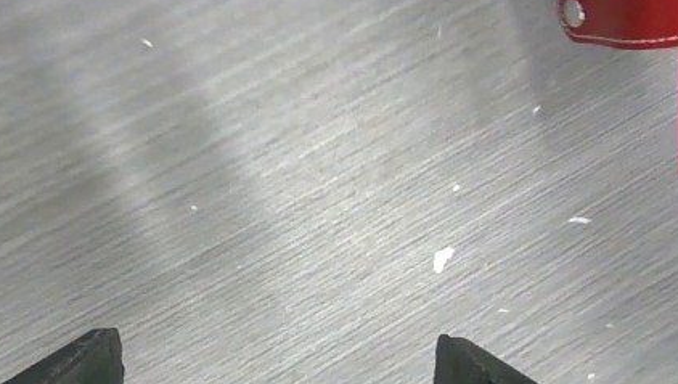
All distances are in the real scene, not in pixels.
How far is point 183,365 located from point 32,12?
0.396 feet

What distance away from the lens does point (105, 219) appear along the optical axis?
21.5 centimetres

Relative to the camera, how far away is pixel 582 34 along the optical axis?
0.226 meters

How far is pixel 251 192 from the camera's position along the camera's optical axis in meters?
0.233

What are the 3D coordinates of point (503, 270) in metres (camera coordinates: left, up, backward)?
(-0.065, -0.032, -0.279)

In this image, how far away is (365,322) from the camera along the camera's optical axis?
25.6 cm

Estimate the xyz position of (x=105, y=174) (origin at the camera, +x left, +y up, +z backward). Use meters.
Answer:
(0.073, 0.005, -0.213)

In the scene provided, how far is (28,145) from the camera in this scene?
0.204m

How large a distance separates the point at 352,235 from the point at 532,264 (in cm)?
8.1

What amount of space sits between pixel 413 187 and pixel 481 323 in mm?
64

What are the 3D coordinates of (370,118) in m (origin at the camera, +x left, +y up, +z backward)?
(-0.010, 0.025, -0.248)

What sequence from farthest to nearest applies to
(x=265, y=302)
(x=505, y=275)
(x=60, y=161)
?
(x=505, y=275) → (x=265, y=302) → (x=60, y=161)

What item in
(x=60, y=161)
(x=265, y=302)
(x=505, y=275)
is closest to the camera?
(x=60, y=161)

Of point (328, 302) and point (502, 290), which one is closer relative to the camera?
point (328, 302)

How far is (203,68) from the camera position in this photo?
22.3 centimetres

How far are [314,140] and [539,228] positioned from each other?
0.103 meters

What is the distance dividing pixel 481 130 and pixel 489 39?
0.033m

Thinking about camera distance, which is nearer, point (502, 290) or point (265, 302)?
point (265, 302)

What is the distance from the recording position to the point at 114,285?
0.714 feet

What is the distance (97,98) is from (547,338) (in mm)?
201

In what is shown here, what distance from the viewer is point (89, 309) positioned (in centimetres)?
21.5

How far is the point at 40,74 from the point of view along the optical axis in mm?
203

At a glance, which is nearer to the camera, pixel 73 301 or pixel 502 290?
pixel 73 301
